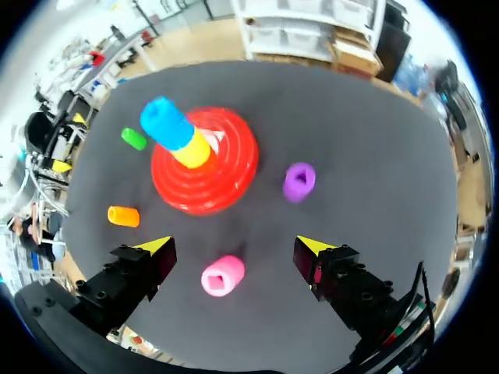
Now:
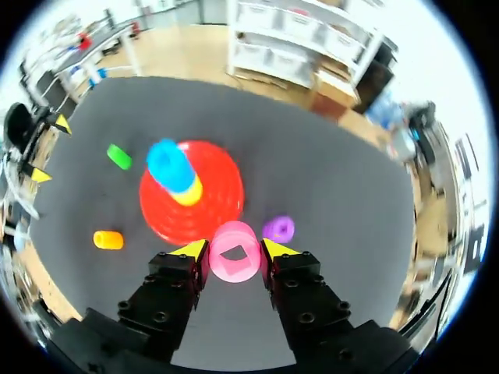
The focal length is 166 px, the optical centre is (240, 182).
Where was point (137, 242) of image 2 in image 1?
[152, 218]
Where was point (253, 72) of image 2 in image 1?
[272, 56]
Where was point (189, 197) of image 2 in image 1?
[193, 156]
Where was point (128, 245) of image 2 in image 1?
[143, 221]
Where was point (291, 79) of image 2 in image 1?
[311, 56]
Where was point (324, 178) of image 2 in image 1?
[352, 128]
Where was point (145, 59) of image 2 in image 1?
[163, 63]
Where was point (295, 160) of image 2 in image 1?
[315, 112]
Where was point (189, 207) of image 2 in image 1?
[197, 169]
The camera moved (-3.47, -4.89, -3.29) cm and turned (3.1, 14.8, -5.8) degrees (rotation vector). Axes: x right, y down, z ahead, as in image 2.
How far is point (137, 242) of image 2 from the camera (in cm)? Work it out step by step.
In image 1: (152, 218)
Lens distortion: too large to triangulate
Estimated depth ≈ 22.7 cm
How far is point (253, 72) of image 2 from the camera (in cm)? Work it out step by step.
In image 1: (272, 56)
Lens distortion: too large to triangulate
Estimated depth ≈ 142.8 cm
